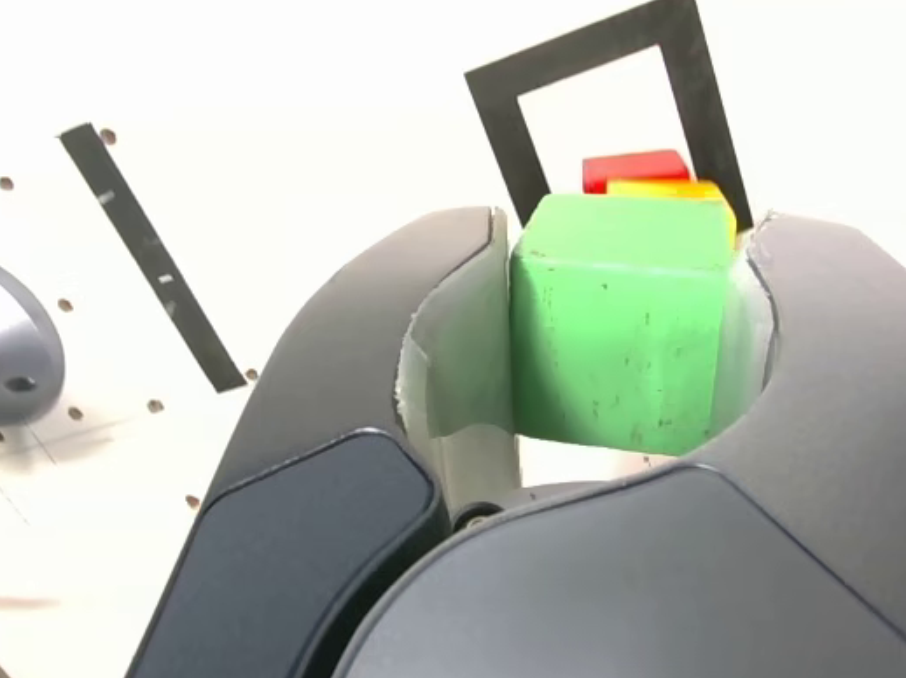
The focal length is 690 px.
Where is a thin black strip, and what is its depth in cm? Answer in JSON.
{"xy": [95, 163], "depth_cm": 32.1}
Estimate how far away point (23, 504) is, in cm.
41.6
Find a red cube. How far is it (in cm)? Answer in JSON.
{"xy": [662, 163], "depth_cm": 27.2}
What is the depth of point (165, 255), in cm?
33.7
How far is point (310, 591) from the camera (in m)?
0.060
